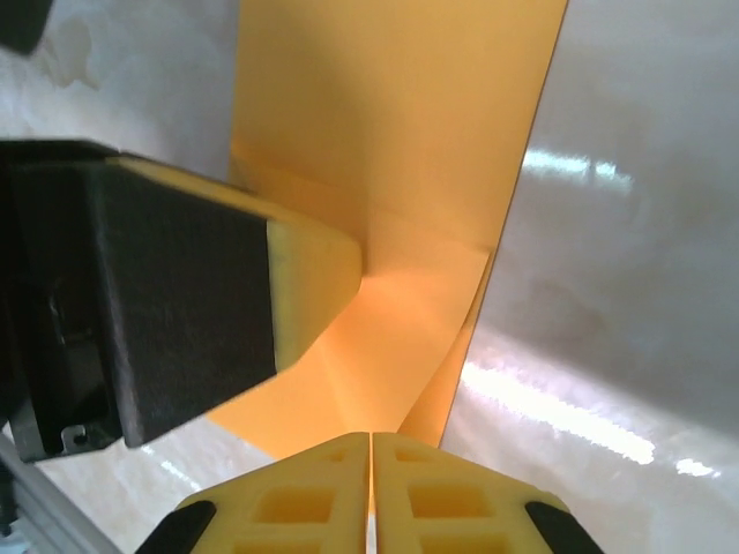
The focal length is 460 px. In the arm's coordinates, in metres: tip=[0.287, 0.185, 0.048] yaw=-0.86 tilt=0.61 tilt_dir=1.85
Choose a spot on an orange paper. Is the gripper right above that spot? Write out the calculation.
Orange paper: pixel (383, 112)
Spot straight below the gripper: (449, 383)
Gap right in the picture ≈ -0.020 m
Gap up in the picture ≈ 0.074 m
Picture right, in the arm's axes = (cos(yaw), sin(yaw)) = (cos(-0.86), sin(-0.86)) = (0.652, -0.758)
Picture up, in the arm's axes = (-sin(yaw), cos(yaw)) = (0.758, 0.652)
Move = gap right × picture right + gap up × picture up = -0.020 × (0.652, -0.758) + 0.074 × (0.758, 0.652) = (0.043, 0.063) m
Goal = tip + move = (0.287, 0.185) + (0.043, 0.063) = (0.330, 0.248) m
Length of the move = √(0.043² + 0.063²) = 0.076 m
Lined up (within 0.02 m)? 0.076 ≥ 0.02, so no
